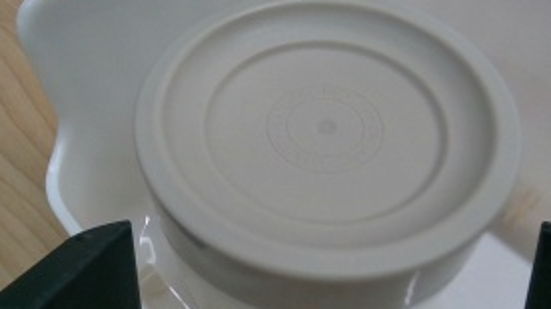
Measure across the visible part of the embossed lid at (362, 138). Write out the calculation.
Physical size: about 7.4 cm
Edges: (136, 138), (518, 138)
Size in the image = 518 - 136 = 382 px
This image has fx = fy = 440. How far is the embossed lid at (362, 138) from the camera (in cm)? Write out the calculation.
Distance from the camera = focal length * physical size / size in the image = 440 * 7.4 / 382 = 8.5 cm
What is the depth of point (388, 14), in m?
0.106
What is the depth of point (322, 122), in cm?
9.4
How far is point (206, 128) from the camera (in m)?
0.091
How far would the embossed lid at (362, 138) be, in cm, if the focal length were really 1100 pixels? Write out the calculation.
Distance from the camera = focal length * physical size / size in the image = 1100 * 7.4 / 382 = 21.3 cm
